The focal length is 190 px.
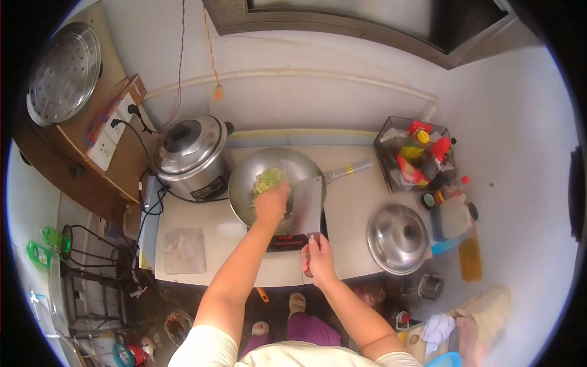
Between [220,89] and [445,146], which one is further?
[445,146]

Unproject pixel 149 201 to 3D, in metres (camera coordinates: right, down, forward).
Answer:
(-0.585, 0.028, 0.585)

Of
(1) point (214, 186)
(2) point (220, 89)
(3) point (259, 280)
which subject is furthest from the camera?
(3) point (259, 280)

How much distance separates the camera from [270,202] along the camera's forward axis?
16.01 inches

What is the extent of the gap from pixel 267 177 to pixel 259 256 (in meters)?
0.359

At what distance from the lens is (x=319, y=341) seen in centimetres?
43.8

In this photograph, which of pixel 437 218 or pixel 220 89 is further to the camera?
pixel 437 218

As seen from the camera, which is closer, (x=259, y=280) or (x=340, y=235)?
(x=259, y=280)

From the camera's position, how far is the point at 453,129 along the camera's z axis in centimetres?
68.4

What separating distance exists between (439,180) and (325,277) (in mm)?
707

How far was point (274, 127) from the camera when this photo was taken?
827mm

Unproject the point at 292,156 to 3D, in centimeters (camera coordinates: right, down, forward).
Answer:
(-1.3, -12.4, 62.4)

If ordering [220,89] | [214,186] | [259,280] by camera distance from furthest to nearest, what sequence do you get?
[259,280] → [214,186] → [220,89]

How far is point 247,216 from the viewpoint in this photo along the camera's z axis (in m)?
0.607

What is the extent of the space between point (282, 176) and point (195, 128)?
0.361 metres

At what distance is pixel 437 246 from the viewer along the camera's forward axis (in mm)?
660

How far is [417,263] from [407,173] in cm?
37.9

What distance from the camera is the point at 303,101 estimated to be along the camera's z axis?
2.446ft

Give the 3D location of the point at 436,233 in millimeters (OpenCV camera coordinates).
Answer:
(621, 176, 650)

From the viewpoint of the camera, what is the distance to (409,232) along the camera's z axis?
0.640 m

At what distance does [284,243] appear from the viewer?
62.8 cm

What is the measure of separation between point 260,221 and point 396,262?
0.603m

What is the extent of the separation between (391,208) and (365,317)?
0.613m
